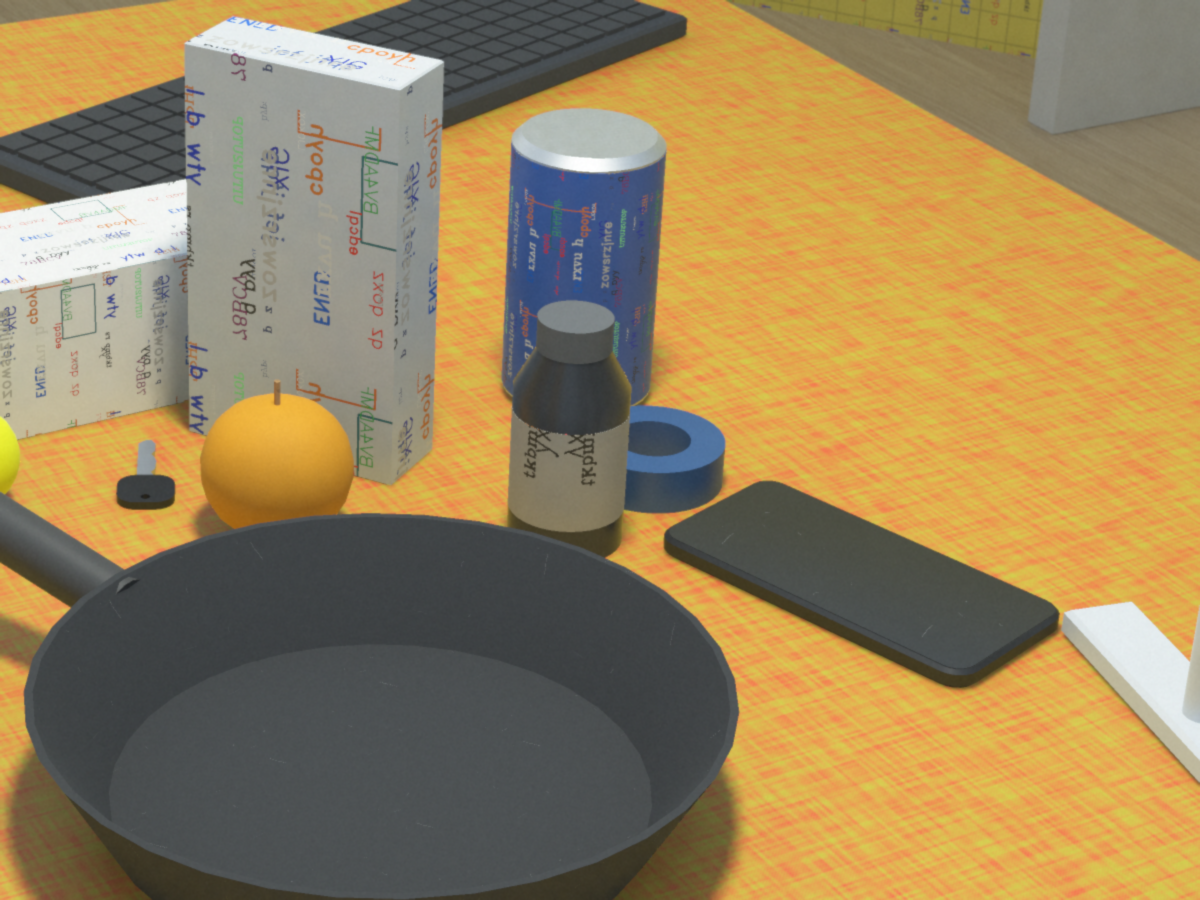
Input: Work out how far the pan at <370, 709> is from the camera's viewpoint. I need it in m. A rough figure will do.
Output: Roughly 1.04 metres.
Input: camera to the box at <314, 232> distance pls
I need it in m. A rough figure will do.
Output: Roughly 1.16 metres.
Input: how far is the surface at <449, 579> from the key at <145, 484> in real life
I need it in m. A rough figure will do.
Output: Roughly 0.17 metres.
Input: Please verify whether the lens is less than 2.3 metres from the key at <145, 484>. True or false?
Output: True.
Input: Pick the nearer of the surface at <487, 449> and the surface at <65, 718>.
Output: The surface at <65, 718>.
